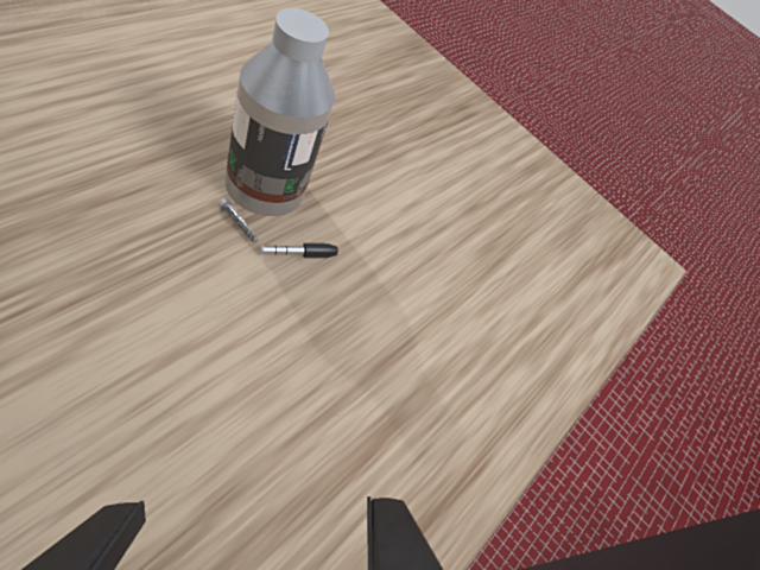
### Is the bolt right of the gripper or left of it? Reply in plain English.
I'm going with left.

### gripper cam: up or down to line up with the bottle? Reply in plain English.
Go up to aim at the bottle.

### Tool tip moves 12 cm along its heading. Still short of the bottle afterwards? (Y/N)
Y

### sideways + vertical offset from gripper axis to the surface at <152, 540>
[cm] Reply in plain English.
It needs 8.2 cm left and 10.9 cm down.

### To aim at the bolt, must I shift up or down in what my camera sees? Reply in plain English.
Up, as the camera sees it.

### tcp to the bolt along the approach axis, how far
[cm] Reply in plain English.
29.4 cm ahead.

